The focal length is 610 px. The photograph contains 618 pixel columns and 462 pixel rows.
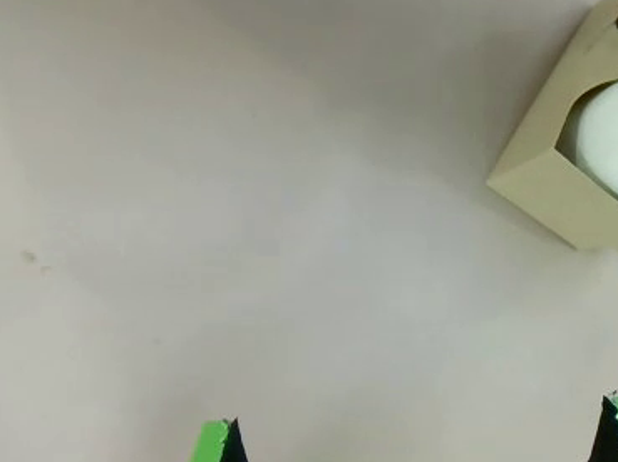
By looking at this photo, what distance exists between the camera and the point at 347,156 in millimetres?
378

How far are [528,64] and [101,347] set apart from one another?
1.120 ft

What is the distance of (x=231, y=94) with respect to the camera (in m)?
0.38

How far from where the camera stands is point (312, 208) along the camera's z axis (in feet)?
1.22

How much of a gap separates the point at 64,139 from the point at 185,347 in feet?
0.49

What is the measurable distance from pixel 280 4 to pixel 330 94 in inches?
2.86

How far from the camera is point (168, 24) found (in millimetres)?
377

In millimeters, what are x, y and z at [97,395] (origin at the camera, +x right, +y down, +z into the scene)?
(-128, 96, 340)

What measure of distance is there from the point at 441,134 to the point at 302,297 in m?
0.14

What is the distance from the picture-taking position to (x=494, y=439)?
14.32 inches

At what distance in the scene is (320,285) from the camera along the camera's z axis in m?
0.36

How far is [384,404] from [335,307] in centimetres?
6.7

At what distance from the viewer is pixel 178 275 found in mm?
356

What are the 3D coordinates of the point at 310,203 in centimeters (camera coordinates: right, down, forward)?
(0.1, -1.7, 37.1)

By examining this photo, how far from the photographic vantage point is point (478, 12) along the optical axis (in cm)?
40.5

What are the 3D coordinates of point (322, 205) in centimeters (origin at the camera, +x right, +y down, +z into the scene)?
(0.8, -1.6, 37.2)

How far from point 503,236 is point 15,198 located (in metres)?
0.31

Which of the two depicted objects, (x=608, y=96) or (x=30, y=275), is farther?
(x=30, y=275)

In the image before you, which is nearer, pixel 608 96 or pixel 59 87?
pixel 608 96

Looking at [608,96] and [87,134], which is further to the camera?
[87,134]

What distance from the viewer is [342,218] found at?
372 millimetres
